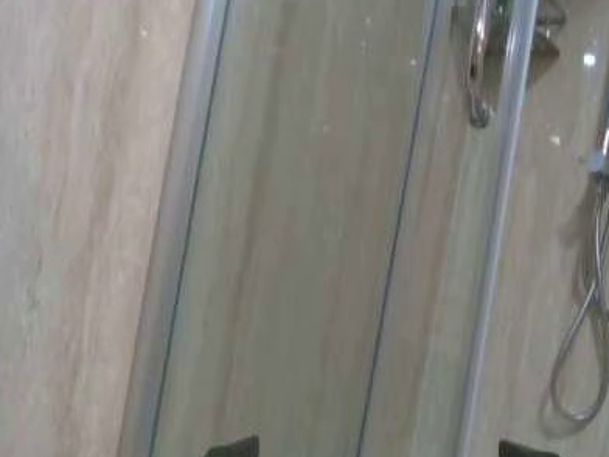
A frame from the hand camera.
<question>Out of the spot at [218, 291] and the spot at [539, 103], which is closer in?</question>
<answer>The spot at [218, 291]</answer>
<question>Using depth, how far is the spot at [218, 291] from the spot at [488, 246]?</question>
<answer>35.5 cm</answer>
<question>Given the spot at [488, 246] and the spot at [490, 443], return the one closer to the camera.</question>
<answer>The spot at [488, 246]</answer>
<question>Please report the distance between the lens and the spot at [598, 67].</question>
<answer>112.1 cm</answer>
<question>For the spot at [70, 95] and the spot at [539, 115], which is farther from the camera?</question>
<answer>The spot at [539, 115]</answer>
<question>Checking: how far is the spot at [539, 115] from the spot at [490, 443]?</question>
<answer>59.9 cm</answer>
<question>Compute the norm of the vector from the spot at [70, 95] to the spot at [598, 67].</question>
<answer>107.9 cm</answer>
